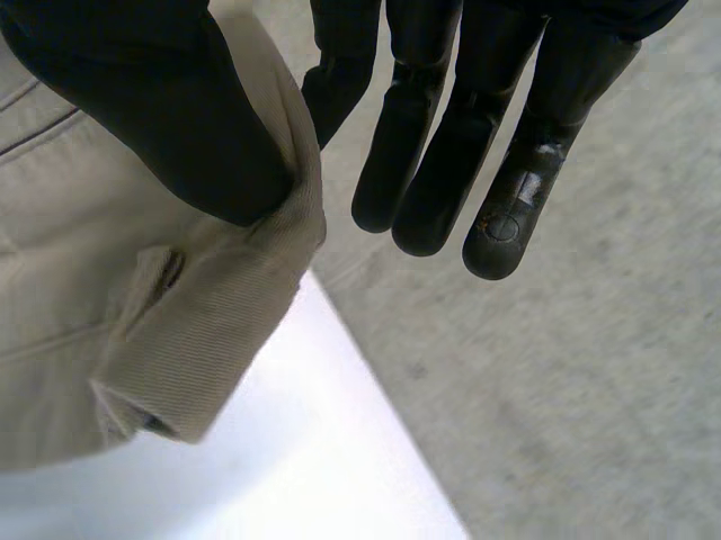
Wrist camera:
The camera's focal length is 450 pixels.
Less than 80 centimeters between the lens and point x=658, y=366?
Yes.
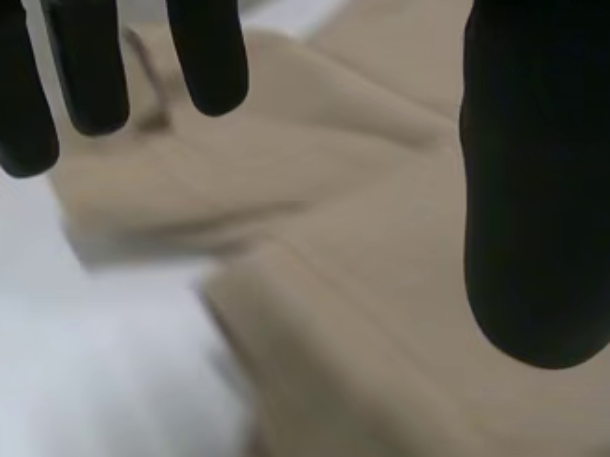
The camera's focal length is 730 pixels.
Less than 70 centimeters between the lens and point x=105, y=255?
Yes.
